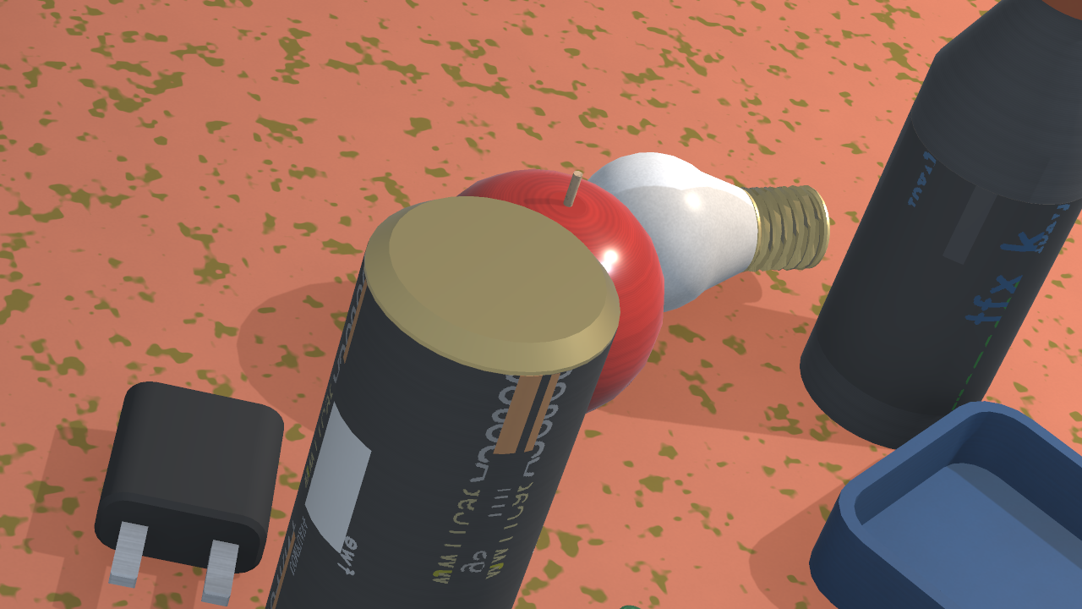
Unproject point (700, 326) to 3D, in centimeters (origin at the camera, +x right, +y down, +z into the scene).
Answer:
(4.7, 0.7, 68.8)

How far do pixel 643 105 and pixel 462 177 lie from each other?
0.285 ft

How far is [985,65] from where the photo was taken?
604 millimetres

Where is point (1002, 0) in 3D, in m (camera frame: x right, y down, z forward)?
(0.122, -0.080, 0.611)

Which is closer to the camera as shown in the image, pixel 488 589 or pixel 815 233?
pixel 488 589

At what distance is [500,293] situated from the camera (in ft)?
1.50

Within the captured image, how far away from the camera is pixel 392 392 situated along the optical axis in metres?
0.46

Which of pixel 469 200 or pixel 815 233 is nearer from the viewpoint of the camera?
pixel 469 200

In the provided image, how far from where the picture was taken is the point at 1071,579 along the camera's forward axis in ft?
2.10

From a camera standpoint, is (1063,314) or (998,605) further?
(1063,314)

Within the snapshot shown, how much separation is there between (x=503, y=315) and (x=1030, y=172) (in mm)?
209

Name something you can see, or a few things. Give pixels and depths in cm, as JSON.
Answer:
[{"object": "charger", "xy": [189, 484], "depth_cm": 55.4}]

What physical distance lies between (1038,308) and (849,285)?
0.11 meters

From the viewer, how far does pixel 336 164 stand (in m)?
0.70

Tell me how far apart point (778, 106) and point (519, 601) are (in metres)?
0.27

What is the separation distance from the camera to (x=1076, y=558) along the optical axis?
648mm

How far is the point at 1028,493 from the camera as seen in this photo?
66.1cm

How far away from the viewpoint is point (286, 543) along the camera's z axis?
50.8cm
